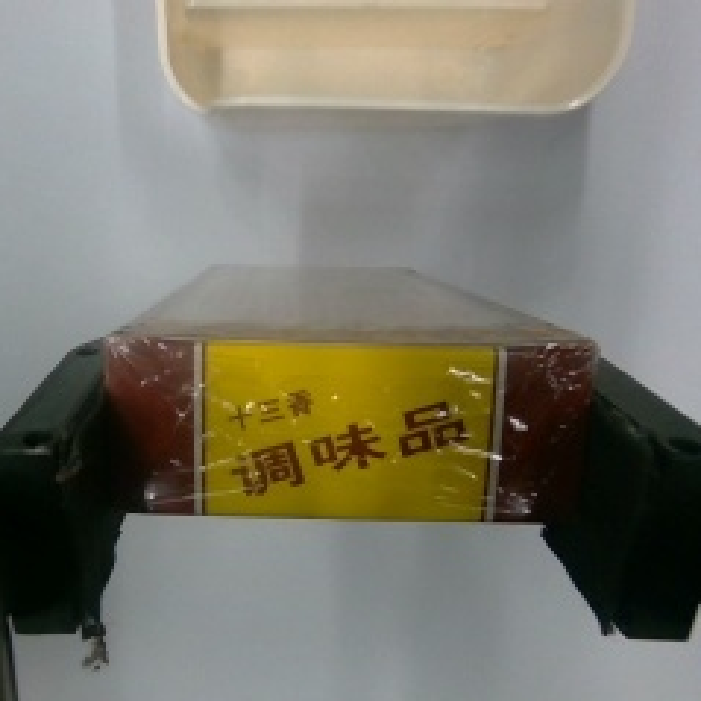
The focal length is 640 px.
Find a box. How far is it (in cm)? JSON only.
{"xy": [327, 391], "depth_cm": 7.7}
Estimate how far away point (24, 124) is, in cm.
27.6
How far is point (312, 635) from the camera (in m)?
0.326
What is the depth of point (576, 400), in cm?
7.7
